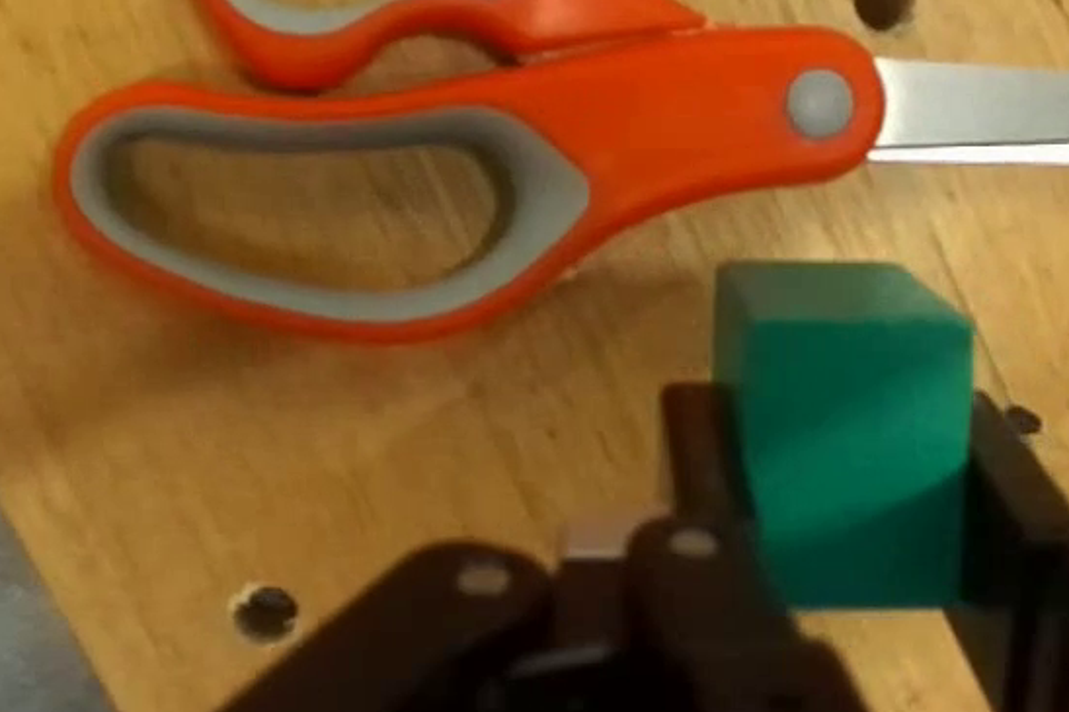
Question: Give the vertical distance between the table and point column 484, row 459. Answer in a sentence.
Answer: It's 0.0 inches up.

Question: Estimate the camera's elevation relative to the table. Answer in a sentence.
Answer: It's 8.3 inches up.

